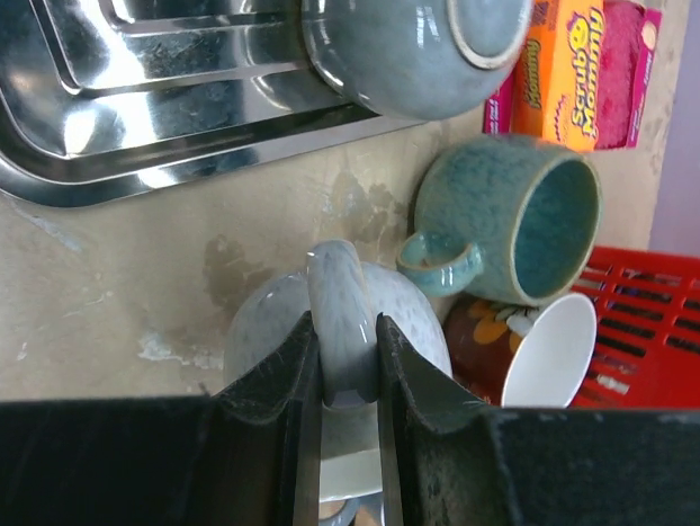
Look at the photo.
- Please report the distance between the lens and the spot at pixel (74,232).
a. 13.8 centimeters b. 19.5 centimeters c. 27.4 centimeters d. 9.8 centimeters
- b
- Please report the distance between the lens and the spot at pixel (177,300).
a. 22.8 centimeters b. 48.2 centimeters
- a
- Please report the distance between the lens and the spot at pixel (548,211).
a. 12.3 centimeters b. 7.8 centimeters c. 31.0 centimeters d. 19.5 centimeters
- c
